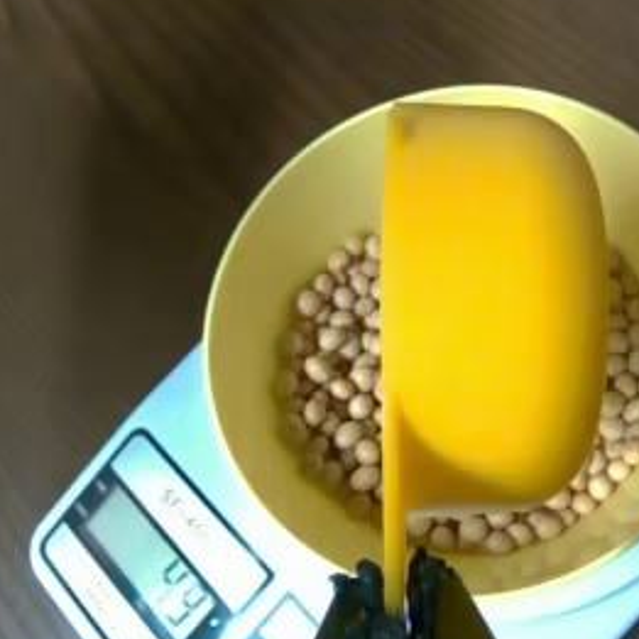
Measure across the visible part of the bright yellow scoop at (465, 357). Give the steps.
Actual span: about 2.8 cm
Edges: (390, 357), (603, 357)
Apparent span = 603 - 390 = 213 px
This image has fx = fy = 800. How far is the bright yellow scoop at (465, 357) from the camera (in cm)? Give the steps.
Depth = focal length * actual span / apparent span = 800 * 2.8 / 213 = 10.5 cm
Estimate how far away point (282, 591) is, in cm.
23.3
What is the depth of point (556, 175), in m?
0.10
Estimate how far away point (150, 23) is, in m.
0.34
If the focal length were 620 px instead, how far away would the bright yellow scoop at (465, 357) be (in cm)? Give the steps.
Depth = focal length * actual span / apparent span = 620 * 2.8 / 213 = 8.2 cm
